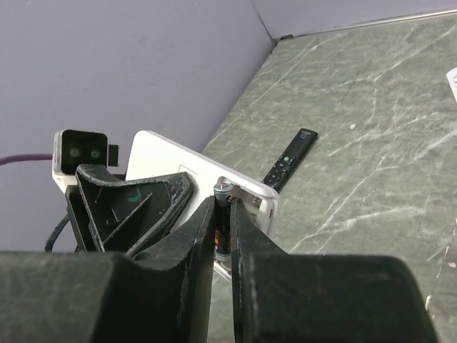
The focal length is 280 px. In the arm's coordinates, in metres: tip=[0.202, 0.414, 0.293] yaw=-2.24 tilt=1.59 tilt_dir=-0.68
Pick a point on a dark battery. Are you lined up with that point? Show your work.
Dark battery: pixel (223, 227)
Going straight down, the gripper lands at: (223, 204)
Gap right in the image ≈ 0.001 m
Gap up in the image ≈ -0.014 m
Image right, in the arm's axes = (cos(yaw), sin(yaw)) = (cos(-2.24), sin(-2.24)) = (-0.620, -0.784)
Image up, in the arm's axes = (-sin(yaw), cos(yaw)) = (0.784, -0.620)
Move = gap right * image right + gap up * image up = 0.001 * (-0.620, -0.784) + (-0.014) * (0.784, -0.620) = (-0.012, 0.008) m
Target = tip + move = (0.202, 0.414) + (-0.012, 0.008) = (0.190, 0.422) m
Distance to move = sqrt((-0.012)^2 + 0.008^2) = 0.014 m
Lined up (within 0.02 m)? 0.014 < 0.02, so yes
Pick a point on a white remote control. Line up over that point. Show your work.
White remote control: pixel (171, 158)
Going straight down, the gripper lands at: (223, 204)
Gap right in the image ≈ -0.038 m
Gap up in the image ≈ 0.044 m
Image right, in the arm's axes = (cos(yaw), sin(yaw)) = (cos(-2.24), sin(-2.24)) = (-0.620, -0.784)
Image up, in the arm's axes = (-sin(yaw), cos(yaw)) = (0.784, -0.620)
Move = gap right * image right + gap up * image up = -0.038 * (-0.620, -0.784) + 0.044 * (0.784, -0.620) = (0.058, 0.003) m
Target = tip + move = (0.202, 0.414) + (0.058, 0.003) = (0.260, 0.417) m
Distance to move = sqrt(0.058^2 + 0.003^2) = 0.058 m
Lined up before moving (within 0.02 m)? 0.058 >= 0.02, so no
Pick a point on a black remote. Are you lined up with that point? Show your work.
Black remote: pixel (290, 158)
Going straight down, the gripper lands at: (223, 204)
Gap right in the image ≈ -0.042 m, after correcting for the viewing angle (in raw pixels, the point is right of the landing spot)
Gap up in the image ≈ 0.265 m
Image right, in the arm's axes = (cos(yaw), sin(yaw)) = (cos(-2.24), sin(-2.24)) = (-0.620, -0.784)
Image up, in the arm's axes = (-sin(yaw), cos(yaw)) = (0.784, -0.620)
Move = gap right * image right + gap up * image up = -0.042 * (-0.620, -0.784) + 0.265 * (0.784, -0.620) = (0.234, -0.131) m
Target = tip + move = (0.202, 0.414) + (0.234, -0.131) = (0.436, 0.283) m
Distance to move = sqrt(0.234^2 + (-0.131)^2) = 0.268 m
Lined up (within 0.02 m)? 0.268 >= 0.02, so no
